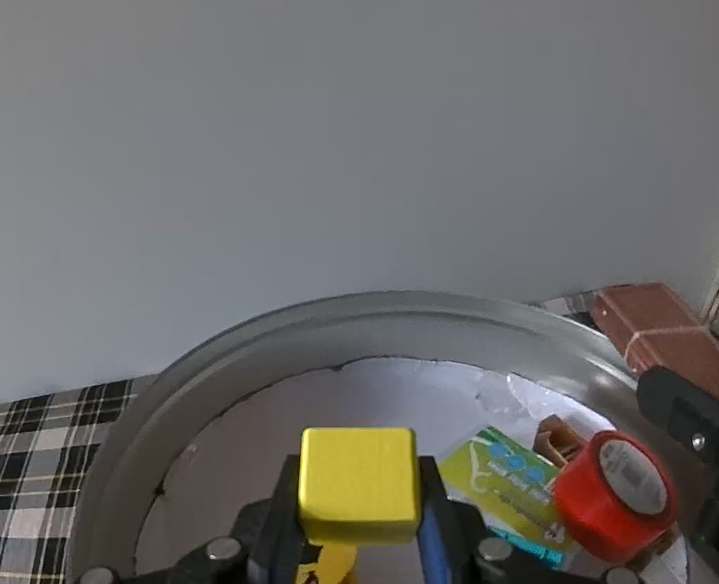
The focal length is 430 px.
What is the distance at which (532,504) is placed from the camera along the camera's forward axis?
148 mm

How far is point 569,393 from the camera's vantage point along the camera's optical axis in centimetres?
22.8

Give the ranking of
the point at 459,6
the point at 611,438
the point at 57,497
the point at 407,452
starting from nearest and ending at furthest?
the point at 407,452 → the point at 611,438 → the point at 57,497 → the point at 459,6

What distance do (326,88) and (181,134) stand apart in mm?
92

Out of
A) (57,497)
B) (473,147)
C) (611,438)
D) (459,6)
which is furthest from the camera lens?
(473,147)

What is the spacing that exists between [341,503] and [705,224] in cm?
57.1

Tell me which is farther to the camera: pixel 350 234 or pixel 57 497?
pixel 350 234

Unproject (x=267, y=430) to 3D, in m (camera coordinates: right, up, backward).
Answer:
(-0.050, -0.073, -0.215)

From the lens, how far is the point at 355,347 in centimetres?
25.8

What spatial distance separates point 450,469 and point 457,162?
0.212 m

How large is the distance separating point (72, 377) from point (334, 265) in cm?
21.6

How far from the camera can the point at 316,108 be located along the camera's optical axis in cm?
24.9

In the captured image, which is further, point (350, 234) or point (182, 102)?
point (350, 234)

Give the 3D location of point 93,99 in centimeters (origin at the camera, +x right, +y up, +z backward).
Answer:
(-15.8, 12.4, -20.3)

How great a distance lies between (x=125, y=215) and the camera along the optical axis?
0.240 m

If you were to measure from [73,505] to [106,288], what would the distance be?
0.468ft

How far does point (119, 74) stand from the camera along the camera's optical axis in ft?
0.664

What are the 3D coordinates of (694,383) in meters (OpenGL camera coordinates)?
(0.111, -0.025, -0.107)

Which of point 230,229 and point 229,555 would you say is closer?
point 229,555

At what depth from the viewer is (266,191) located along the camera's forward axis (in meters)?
0.263

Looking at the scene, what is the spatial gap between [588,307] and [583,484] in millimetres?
279

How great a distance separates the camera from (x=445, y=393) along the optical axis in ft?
0.818

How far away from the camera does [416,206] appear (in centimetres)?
29.7
